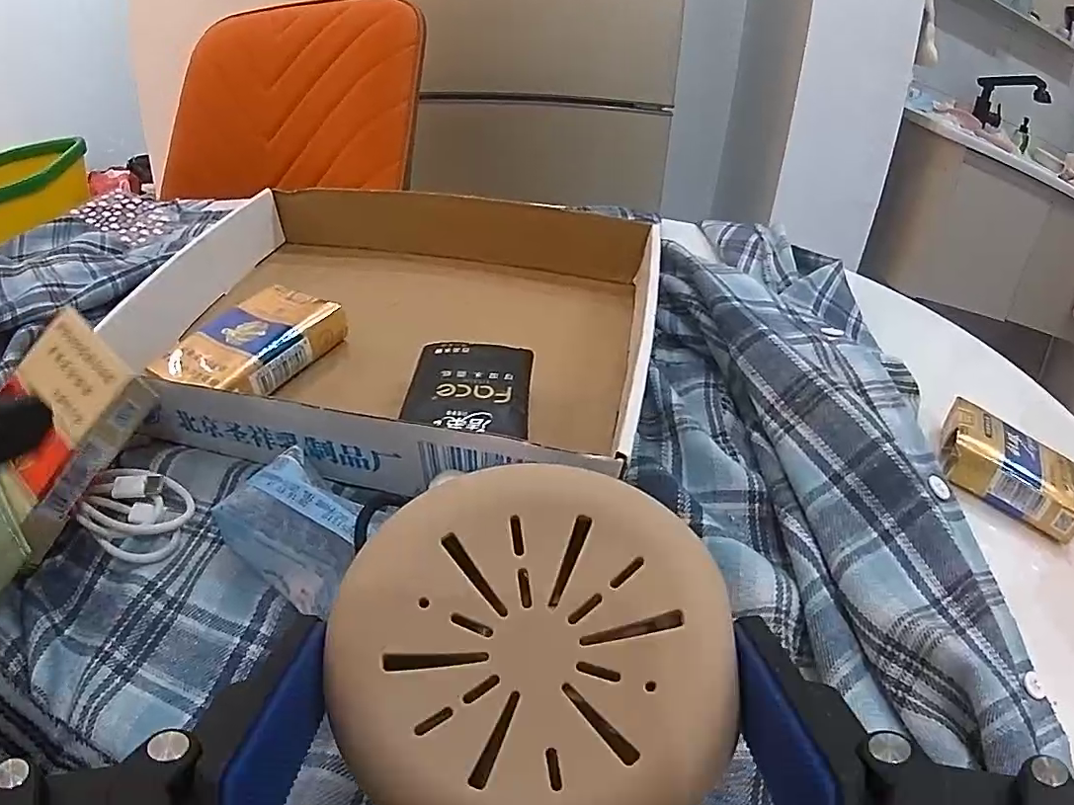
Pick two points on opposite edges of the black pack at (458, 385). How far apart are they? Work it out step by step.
True span ~ 4.6 cm
Opposite edges: (412, 379), (528, 394)
Span in pixels = sqrt((528 - 412)**2 + (394 - 379)**2) = 117 px
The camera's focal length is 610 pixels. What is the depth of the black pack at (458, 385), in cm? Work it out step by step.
Depth = focal length * true span / span in pixels = 610 * 4.6 / 117 = 24.0 cm
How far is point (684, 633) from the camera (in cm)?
10.3
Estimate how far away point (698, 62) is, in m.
1.263
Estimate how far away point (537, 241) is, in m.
0.324
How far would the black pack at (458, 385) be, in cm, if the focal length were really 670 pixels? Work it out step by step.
Depth = focal length * true span / span in pixels = 670 * 4.6 / 117 = 26.3 cm
